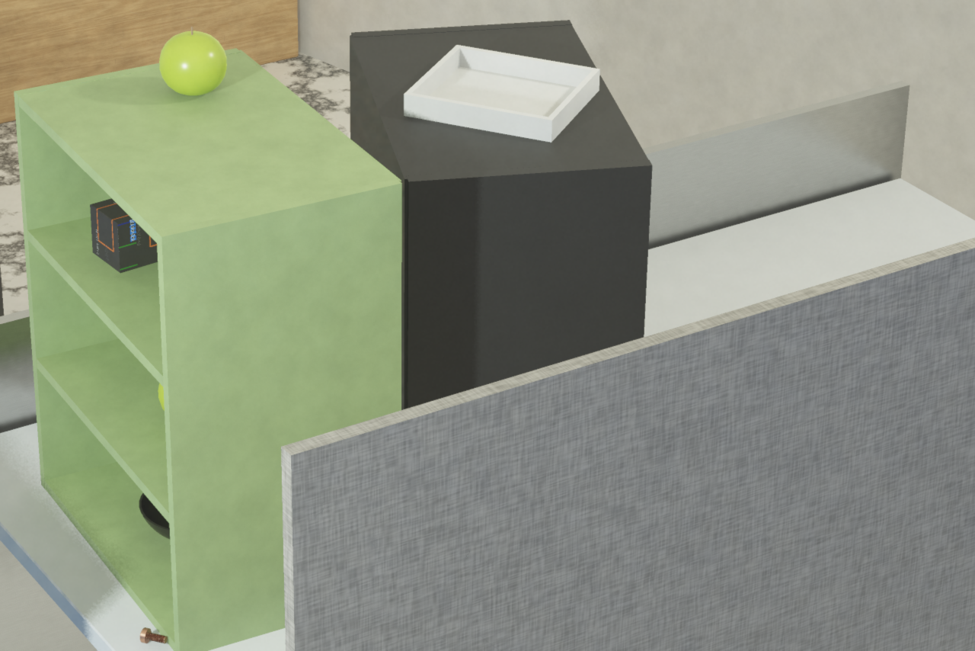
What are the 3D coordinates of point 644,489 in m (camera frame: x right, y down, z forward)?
(0.174, 0.181, 3.088)

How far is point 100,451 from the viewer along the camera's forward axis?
3737 millimetres

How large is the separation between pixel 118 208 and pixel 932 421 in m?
1.02

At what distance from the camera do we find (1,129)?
656.1cm

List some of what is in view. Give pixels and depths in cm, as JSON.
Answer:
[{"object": "bolt", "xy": [151, 636], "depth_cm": 340.2}]

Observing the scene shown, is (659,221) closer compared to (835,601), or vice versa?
(835,601)

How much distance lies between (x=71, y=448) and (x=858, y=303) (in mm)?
1136

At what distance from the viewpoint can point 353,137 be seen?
3.81 metres

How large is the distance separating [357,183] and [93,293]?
1.245 ft

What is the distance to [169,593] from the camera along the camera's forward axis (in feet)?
11.42

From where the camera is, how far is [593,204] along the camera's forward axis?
3429 mm

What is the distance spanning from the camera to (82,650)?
4100 mm

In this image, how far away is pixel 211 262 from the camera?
316.0 centimetres

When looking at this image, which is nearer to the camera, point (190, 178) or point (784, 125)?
point (190, 178)

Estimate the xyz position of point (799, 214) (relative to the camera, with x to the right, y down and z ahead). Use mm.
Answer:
(502, -178, 4493)

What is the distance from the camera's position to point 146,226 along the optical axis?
314.9cm

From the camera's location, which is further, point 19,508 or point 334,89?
point 334,89

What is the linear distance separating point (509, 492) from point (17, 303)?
3.00m
